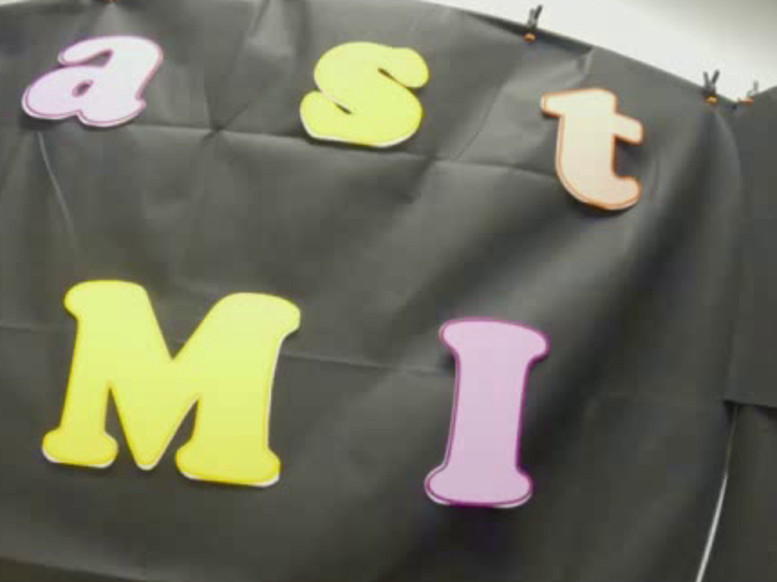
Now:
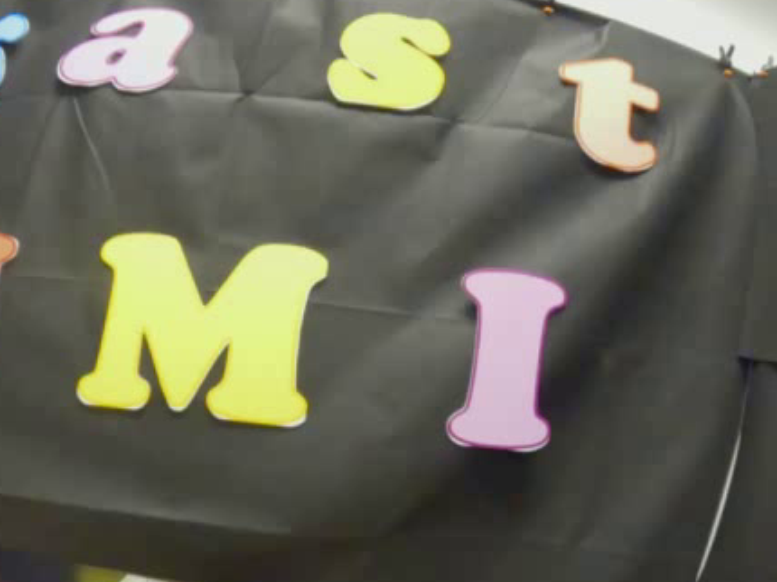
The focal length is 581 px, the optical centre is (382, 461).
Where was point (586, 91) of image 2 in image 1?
[568, 124]
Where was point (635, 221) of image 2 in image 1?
[618, 262]
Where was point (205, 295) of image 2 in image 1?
[172, 347]
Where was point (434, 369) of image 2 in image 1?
[411, 425]
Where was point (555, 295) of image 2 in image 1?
[536, 344]
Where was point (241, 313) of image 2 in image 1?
[210, 367]
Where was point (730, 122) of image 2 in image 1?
[715, 153]
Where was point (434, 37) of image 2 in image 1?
[412, 67]
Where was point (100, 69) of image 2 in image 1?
[66, 101]
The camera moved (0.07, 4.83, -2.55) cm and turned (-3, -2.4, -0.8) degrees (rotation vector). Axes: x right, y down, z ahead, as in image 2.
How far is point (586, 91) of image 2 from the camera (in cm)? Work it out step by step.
Match in image 1: (568, 124)
Lens distortion: too large to triangulate
Depth: about 75.5 cm
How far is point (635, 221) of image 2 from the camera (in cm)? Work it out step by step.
Match in image 1: (618, 262)
Lens distortion: too large to triangulate
Depth: about 79.1 cm
